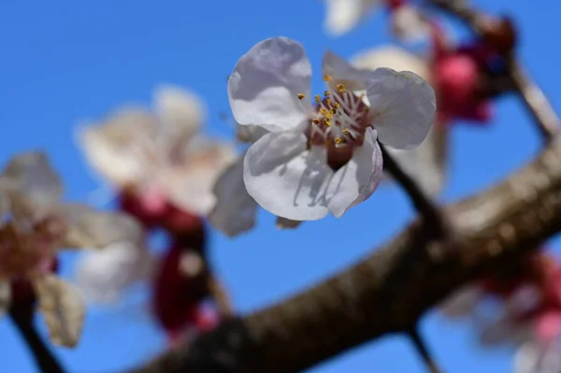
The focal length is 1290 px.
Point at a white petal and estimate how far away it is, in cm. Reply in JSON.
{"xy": [271, 85], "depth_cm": 15.4}
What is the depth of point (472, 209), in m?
0.21
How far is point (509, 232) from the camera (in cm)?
20.4
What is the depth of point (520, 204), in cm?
20.7
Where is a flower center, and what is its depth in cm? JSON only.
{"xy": [338, 122], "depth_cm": 15.7}
